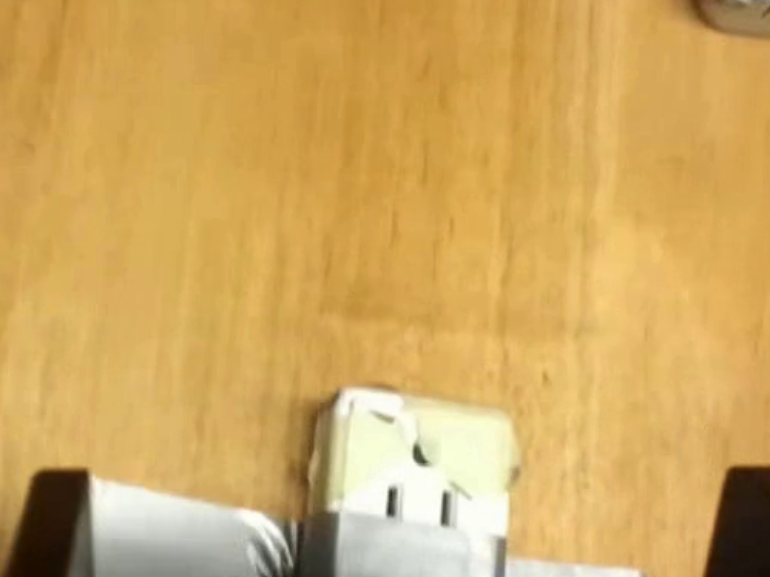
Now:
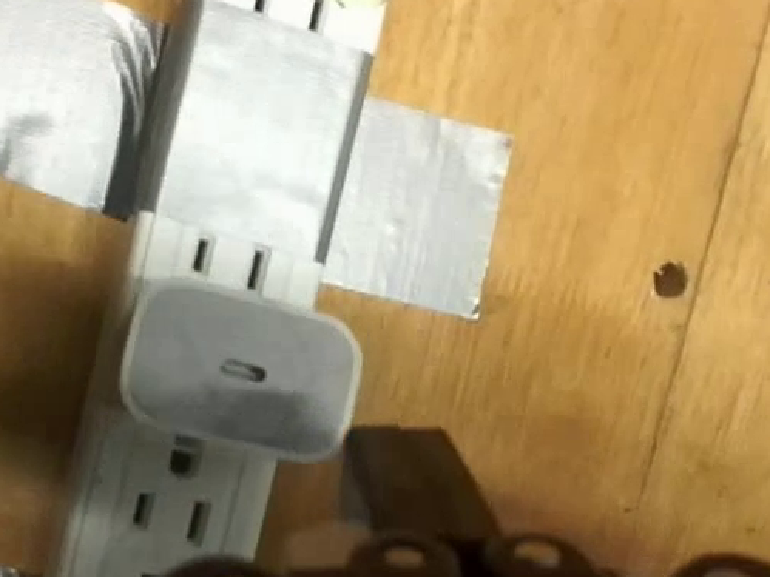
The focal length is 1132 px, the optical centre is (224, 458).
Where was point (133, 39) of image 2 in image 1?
[269, 540]
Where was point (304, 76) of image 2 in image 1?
[446, 567]
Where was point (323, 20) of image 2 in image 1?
[453, 514]
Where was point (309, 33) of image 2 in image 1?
[443, 528]
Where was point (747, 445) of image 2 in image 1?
out of view
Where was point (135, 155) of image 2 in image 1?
out of view
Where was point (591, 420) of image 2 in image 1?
out of view
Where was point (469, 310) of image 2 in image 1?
out of view
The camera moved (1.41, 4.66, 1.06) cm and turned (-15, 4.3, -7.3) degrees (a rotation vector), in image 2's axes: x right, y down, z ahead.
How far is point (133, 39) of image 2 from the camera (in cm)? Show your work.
Match in image 1: (269, 540)
Lens distortion: small
Corrected for the turn = (269, 540) rotated by (15, -4.3, 7.3) degrees = (192, 241)
Disparity in y = 241 − 39 = 202 px
Pixels from centre = 241 − 458 = -217 px
Depth = (focal length × move down − pixels from centre × move ahead) / disparity = (1132 × 4.66 − (-217) × 1.06) / 202 = (5275.12 − (-230.02)) / 202 = 5505.14 / 202 = 27.3 cm
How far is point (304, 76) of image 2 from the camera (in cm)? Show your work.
Match in image 1: (446, 567)
Lens distortion: small
Corrected for the turn = (446, 567) rotated by (15, -4.3, 7.3) degrees = (363, 292)
Disparity in y = 292 − 76 = 216 px
Pixels from centre = 292 − 458 = -166 px
Depth = (focal length × move down − pixels from centre × move ahead) / disparity = (1132 × 4.66 − (-166) × 1.06) / 216 = (5275.12 − (-175.96)) / 216 = 5451.08 / 216 = 25.2 cm
